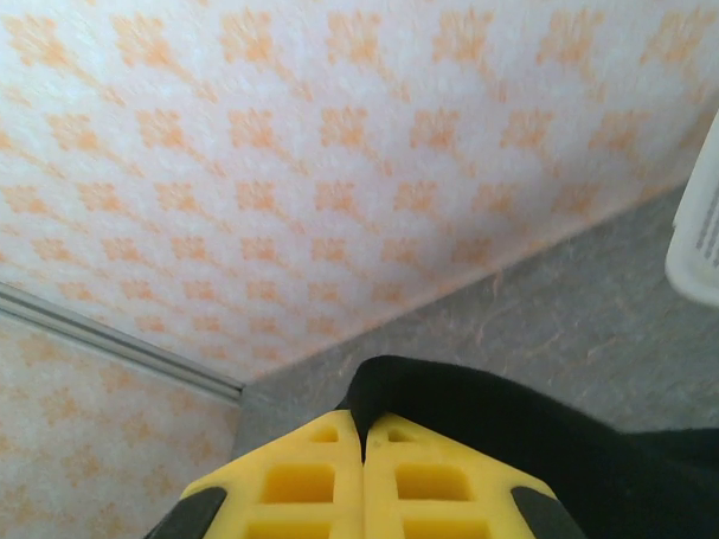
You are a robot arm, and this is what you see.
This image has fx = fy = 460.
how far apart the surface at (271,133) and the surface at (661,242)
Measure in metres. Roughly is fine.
0.42 metres
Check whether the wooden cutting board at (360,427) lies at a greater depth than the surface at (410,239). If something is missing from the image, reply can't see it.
can't see it
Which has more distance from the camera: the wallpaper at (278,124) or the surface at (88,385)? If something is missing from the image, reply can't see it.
the surface at (88,385)
